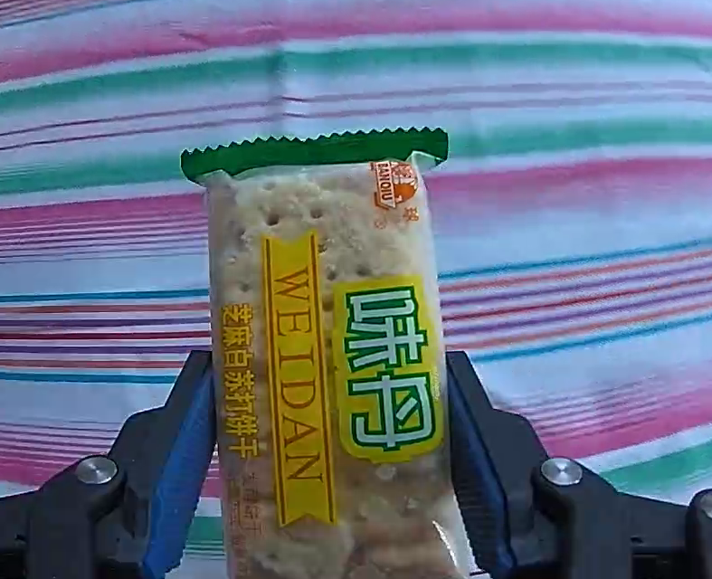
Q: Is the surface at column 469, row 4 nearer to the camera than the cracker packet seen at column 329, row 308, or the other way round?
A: the cracker packet seen at column 329, row 308
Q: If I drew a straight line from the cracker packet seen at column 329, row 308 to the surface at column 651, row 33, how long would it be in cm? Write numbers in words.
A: twenty-five centimetres
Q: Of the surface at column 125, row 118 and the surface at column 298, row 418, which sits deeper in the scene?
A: the surface at column 125, row 118
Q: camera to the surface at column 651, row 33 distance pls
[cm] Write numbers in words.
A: twenty-four centimetres
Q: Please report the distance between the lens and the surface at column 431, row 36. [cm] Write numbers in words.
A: twenty-three centimetres
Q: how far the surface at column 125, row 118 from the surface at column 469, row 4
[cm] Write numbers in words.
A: seventeen centimetres
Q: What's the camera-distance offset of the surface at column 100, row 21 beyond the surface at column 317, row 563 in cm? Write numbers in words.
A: fourteen centimetres
